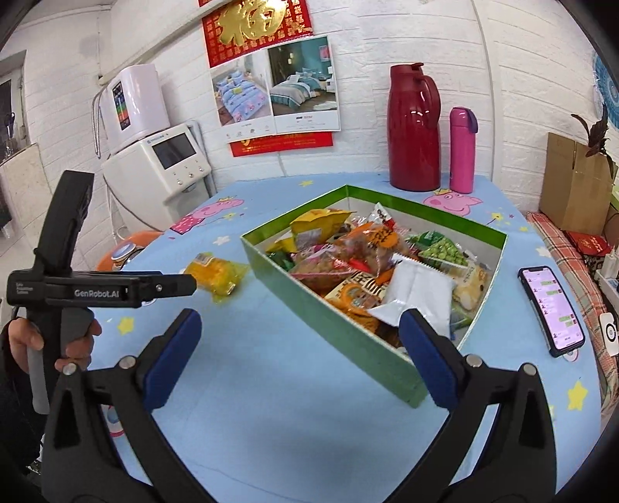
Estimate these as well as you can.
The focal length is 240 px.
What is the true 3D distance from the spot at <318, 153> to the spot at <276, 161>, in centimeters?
It comes to 14.5 centimeters.

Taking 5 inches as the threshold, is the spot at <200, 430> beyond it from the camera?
Yes

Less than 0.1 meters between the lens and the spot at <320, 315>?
No

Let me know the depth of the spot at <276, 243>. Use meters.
Around 0.320 meters.

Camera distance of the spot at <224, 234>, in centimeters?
The depth is 48.2 centimeters.

